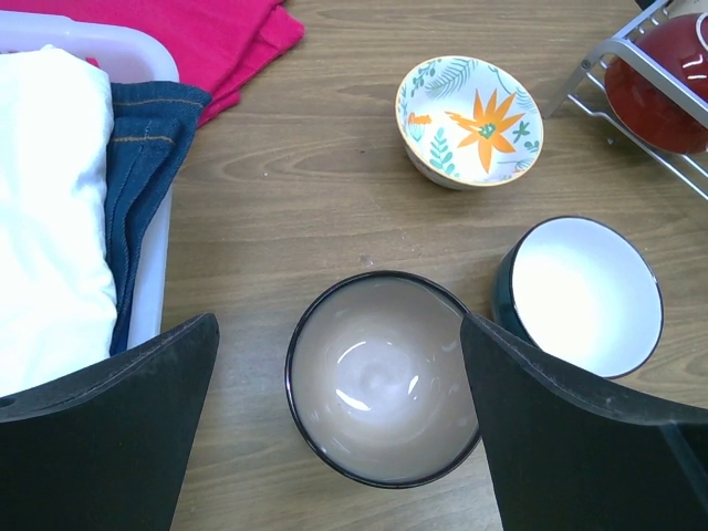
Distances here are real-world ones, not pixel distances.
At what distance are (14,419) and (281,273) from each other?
0.27 m

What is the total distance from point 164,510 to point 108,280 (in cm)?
12.1

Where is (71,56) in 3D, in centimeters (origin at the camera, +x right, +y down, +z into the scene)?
(-15.0, -11.2, 22.5)

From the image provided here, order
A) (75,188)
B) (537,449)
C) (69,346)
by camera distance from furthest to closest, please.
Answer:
(75,188)
(69,346)
(537,449)

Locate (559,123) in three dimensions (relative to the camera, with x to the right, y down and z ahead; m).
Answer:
(0.196, -0.143, 0.417)

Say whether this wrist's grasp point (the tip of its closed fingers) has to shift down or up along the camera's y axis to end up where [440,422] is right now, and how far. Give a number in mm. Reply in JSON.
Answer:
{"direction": "down", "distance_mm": 77}

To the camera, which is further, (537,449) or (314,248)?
(314,248)

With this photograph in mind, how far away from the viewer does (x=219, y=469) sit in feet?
0.92

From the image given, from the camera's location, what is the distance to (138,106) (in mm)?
235

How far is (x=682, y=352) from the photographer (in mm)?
355

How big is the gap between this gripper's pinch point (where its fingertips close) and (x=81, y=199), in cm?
14.3

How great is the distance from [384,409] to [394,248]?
0.410 feet

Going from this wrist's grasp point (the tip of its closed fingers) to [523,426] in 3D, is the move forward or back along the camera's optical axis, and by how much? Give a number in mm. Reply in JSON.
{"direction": "back", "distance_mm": 53}

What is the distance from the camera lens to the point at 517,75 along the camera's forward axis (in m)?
0.43

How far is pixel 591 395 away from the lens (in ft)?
0.26

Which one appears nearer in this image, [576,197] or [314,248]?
[314,248]

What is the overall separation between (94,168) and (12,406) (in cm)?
17.1

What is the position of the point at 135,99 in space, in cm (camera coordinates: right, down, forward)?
(-12.4, -9.6, 24.0)

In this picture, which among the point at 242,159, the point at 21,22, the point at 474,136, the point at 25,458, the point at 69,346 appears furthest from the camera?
the point at 474,136

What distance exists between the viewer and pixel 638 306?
30.1cm

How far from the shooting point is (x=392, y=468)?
0.25 m

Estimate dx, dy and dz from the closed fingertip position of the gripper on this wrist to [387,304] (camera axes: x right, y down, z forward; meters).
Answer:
(0.027, 0.004, 0.145)

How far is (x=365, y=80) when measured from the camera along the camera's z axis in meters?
0.40

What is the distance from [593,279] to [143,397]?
319mm

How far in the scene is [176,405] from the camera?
11.7 centimetres

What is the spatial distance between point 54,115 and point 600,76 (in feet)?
1.45
